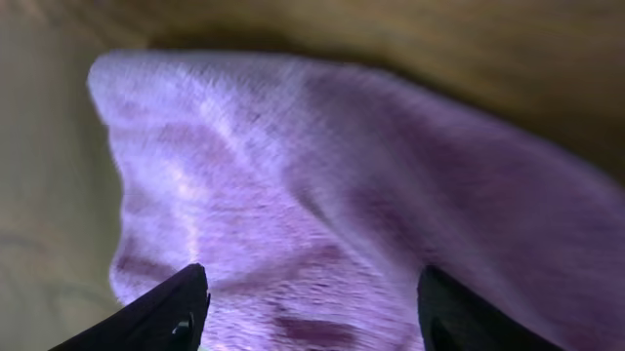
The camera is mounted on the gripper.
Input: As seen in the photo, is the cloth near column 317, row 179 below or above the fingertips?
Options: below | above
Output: above
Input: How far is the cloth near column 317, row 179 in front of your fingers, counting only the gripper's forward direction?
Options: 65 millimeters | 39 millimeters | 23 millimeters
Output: 65 millimeters
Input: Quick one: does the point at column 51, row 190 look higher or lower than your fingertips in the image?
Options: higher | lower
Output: higher
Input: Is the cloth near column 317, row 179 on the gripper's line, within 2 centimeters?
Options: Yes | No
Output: Yes
